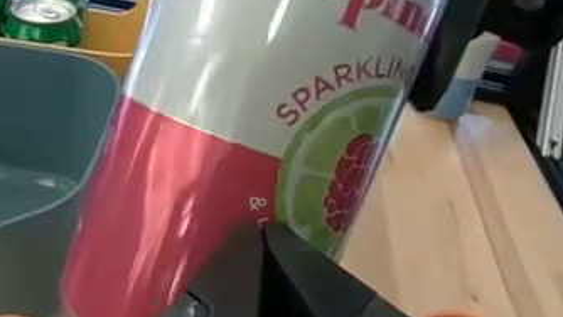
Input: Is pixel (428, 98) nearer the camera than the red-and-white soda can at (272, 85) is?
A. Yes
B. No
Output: B
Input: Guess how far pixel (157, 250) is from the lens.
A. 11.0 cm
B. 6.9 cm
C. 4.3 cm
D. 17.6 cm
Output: A
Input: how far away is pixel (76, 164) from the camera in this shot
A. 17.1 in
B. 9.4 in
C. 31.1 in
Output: A
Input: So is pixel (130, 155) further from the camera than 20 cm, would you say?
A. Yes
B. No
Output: B
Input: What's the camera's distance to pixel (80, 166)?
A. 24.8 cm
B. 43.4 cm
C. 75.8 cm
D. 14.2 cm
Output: B
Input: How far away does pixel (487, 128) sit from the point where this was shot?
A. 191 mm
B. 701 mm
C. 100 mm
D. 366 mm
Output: B
